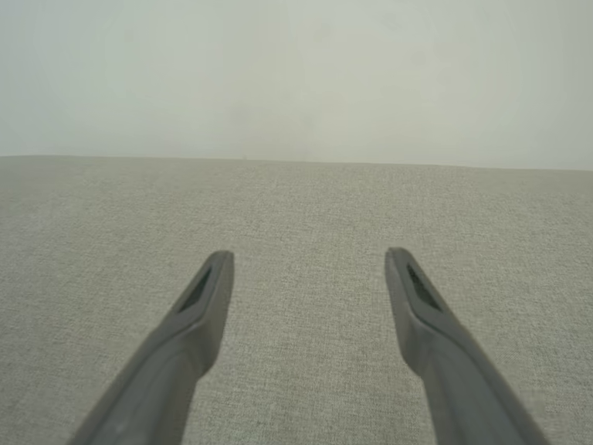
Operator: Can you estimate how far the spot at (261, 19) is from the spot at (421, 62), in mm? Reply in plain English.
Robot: That's roughly 239 mm.
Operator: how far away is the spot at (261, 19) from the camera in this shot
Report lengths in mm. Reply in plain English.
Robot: That's 567 mm.
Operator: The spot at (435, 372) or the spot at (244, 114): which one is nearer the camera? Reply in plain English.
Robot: The nearer one is the spot at (435, 372).
